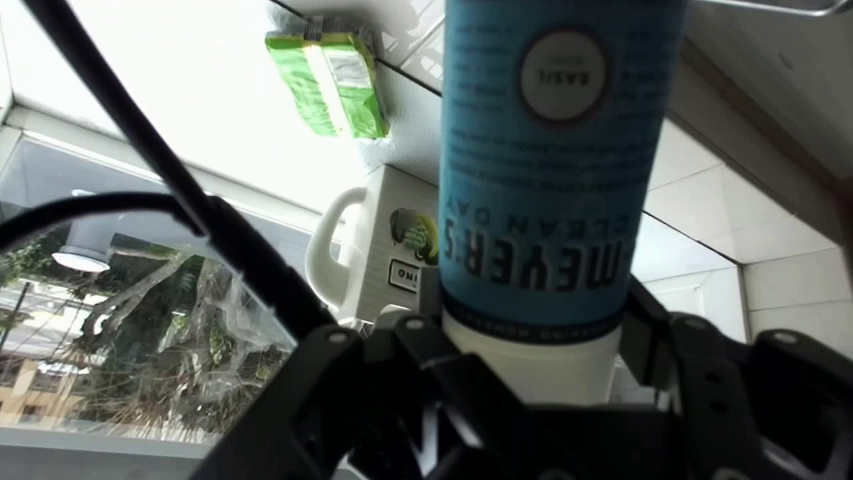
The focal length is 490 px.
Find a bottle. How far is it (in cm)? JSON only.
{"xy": [546, 159], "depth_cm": 11.0}
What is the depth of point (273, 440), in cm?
8.5
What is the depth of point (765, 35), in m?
0.446
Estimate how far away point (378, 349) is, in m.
0.120
